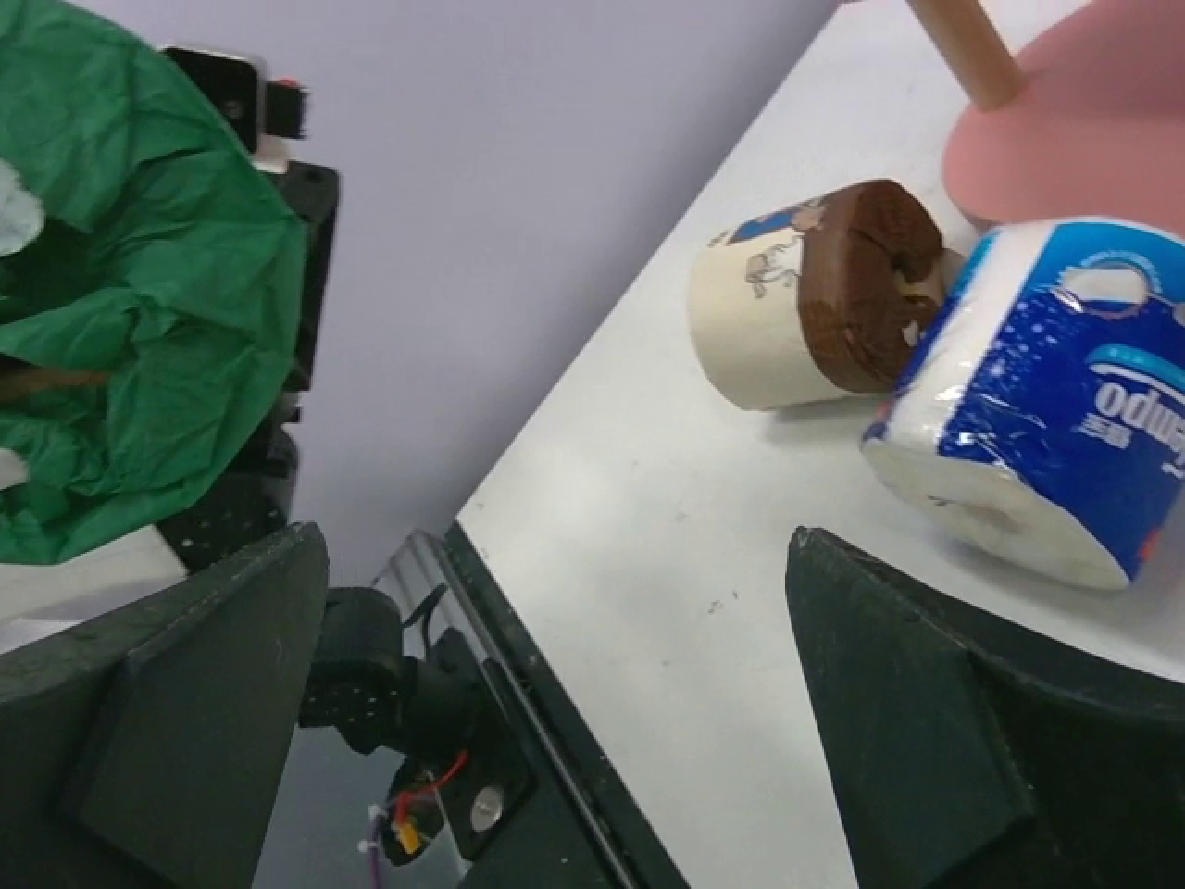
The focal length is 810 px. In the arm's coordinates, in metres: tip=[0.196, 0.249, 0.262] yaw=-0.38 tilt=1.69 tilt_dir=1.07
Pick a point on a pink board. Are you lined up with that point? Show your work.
Pink board: pixel (1180, 125)
Where the gripper would land if it went straight down: below the image
Gap right in the image ≈ 0.196 m
Gap up in the image ≈ 0.288 m
Image right, in the arm's axes = (cos(yaw), sin(yaw)) = (cos(-0.38), sin(-0.38)) = (0.929, -0.371)
Image up, in the arm's axes = (-sin(yaw), cos(yaw)) = (0.371, 0.929)
Move = gap right × image right + gap up × image up = 0.196 × (0.929, -0.371) + 0.288 × (0.371, 0.929) = (0.289, 0.195) m
Target = tip + move = (0.196, 0.249) + (0.289, 0.195) = (0.485, 0.444) m
Length of the move = √(0.289² + 0.195²) = 0.349 m
Lined up (within 0.02 m)? 0.349 ≥ 0.02, so no
